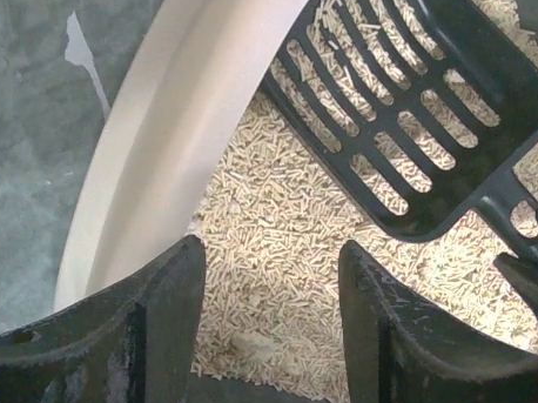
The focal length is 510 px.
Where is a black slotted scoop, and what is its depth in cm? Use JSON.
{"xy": [352, 123], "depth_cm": 23.9}
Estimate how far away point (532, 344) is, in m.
0.321
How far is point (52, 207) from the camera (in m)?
0.223
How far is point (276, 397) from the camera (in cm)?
26.4
